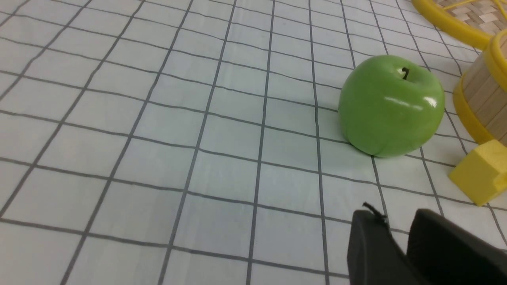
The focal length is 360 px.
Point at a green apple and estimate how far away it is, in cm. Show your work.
Pixel: (391, 106)
Endpoints: (343, 85), (436, 131)
Apparent span = √((436 - 343)² + (131 - 85)²) = 104 px
Physical span ≈ 7.7 cm
Depth = focal length · physical span / apparent span = 360 · 7.7 / 104 = 26.7 cm
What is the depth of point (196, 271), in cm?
20.8
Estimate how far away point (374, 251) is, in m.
0.092
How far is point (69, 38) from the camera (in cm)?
32.5
